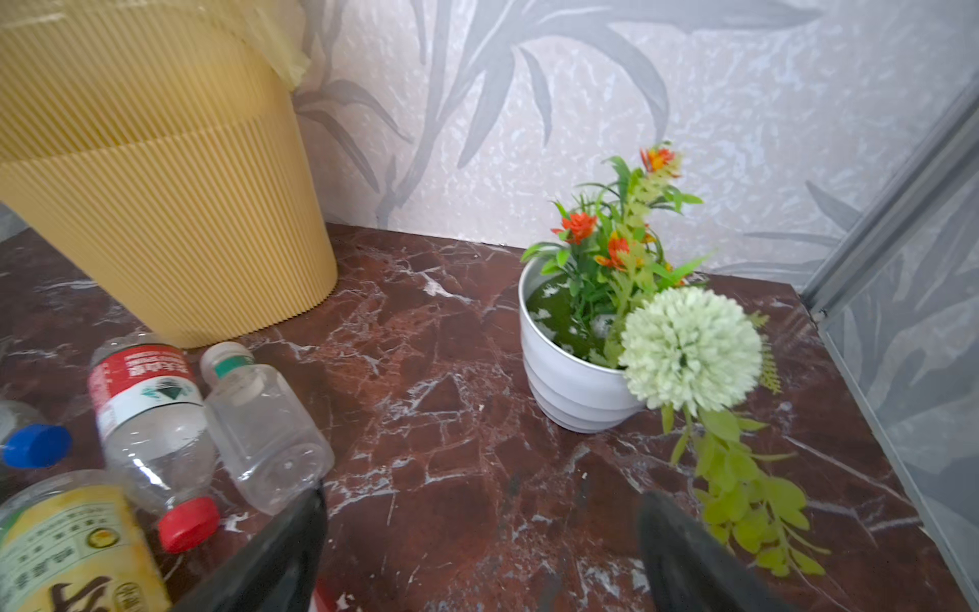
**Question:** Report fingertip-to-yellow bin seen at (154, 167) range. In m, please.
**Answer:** 0.326 m

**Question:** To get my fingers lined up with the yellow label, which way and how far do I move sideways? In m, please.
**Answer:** left by 0.229 m

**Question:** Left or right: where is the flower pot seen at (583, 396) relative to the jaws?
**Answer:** right

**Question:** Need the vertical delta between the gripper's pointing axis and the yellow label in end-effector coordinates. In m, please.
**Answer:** down by 0.123 m

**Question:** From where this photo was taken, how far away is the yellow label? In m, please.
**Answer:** 0.198 m

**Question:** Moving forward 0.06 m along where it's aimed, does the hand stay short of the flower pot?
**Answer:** yes

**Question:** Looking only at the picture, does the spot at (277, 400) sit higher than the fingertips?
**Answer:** yes

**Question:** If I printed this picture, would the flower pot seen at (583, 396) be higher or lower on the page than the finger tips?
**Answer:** higher

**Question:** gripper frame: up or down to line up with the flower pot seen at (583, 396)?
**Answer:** down

